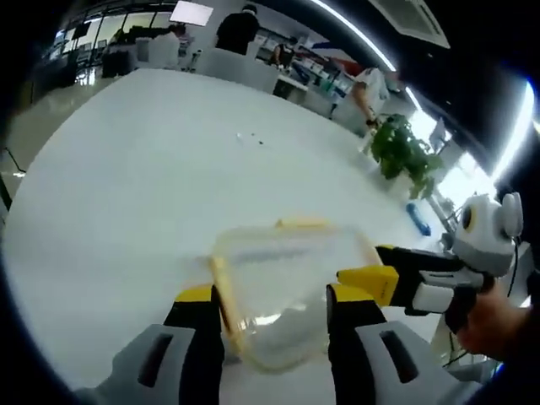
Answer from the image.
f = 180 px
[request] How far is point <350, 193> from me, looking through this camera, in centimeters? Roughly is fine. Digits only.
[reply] 43
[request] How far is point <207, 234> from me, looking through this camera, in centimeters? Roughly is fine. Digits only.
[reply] 19
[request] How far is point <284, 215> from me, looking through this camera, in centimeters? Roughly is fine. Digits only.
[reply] 27
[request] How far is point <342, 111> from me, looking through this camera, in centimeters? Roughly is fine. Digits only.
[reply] 135
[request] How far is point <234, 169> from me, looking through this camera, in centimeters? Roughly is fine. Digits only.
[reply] 29
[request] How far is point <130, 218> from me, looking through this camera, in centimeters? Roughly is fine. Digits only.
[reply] 15
